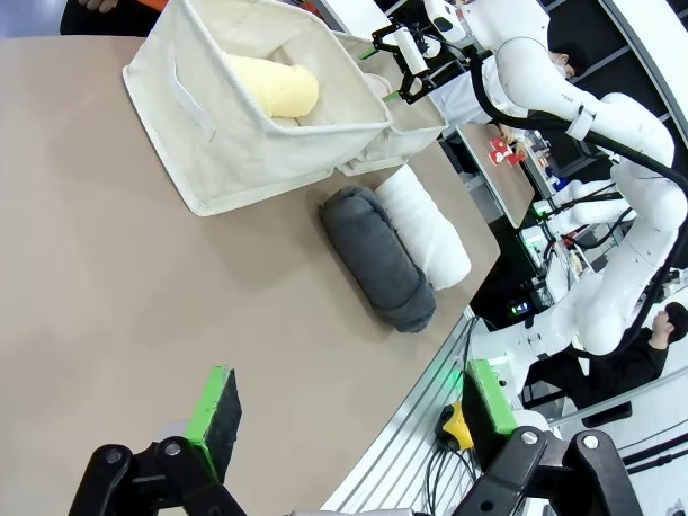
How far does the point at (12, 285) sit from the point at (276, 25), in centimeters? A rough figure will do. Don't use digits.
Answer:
forty-six centimetres
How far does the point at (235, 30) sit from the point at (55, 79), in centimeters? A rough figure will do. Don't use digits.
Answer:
twenty-four centimetres
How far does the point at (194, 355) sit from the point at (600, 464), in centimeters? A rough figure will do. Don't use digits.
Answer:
thirty-two centimetres
